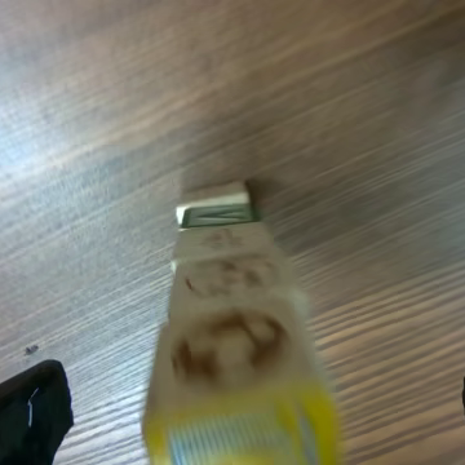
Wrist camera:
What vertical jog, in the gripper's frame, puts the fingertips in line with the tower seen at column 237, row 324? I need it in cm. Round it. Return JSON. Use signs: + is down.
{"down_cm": -2}
